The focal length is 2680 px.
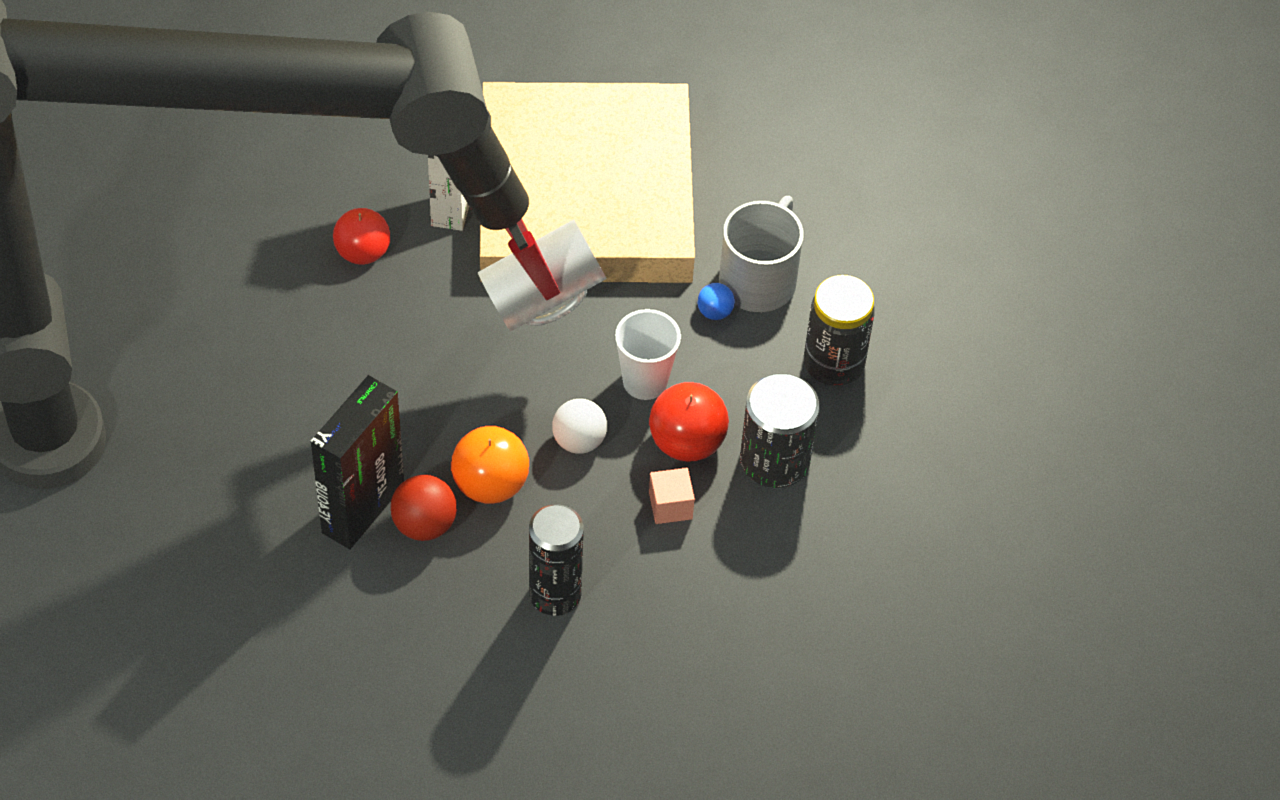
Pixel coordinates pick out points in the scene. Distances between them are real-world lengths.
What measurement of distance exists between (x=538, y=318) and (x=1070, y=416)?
22.66 inches

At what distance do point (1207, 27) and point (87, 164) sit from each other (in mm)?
1313

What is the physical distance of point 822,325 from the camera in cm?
278.5

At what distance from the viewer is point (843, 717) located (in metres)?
2.639

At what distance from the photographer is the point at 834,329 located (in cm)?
278.0

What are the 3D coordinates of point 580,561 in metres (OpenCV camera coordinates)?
(-0.058, 0.158, 2.631)

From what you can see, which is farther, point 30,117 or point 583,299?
point 30,117

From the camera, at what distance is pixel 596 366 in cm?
286.7

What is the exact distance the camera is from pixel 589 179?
116.26 inches

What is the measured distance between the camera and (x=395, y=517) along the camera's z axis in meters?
2.703

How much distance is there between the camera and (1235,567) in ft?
9.028

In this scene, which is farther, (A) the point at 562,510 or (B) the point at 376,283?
(B) the point at 376,283

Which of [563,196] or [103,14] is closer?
[563,196]

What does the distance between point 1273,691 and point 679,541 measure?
0.613m

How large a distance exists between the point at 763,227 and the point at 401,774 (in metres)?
0.740

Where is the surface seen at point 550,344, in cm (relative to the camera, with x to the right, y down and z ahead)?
(-9.6, -6.0, 288.1)

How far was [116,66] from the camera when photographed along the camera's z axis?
232.8 cm
